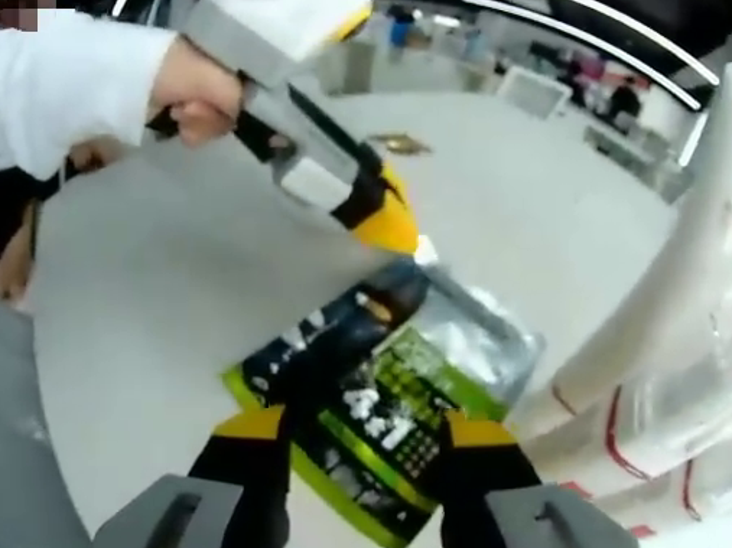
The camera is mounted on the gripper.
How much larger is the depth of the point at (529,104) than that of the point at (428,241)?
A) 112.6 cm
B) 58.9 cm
A
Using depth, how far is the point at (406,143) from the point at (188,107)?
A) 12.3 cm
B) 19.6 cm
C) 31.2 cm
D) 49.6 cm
C
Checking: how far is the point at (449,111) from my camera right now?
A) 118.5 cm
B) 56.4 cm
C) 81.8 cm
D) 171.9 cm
B
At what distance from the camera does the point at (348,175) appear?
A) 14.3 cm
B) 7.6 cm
A
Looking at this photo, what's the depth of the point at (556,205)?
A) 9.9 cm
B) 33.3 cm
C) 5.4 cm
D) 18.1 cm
B
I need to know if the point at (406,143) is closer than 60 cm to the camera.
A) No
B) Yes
B
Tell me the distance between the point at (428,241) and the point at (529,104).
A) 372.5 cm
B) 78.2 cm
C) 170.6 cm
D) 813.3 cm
C
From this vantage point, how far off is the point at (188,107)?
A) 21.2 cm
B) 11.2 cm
B
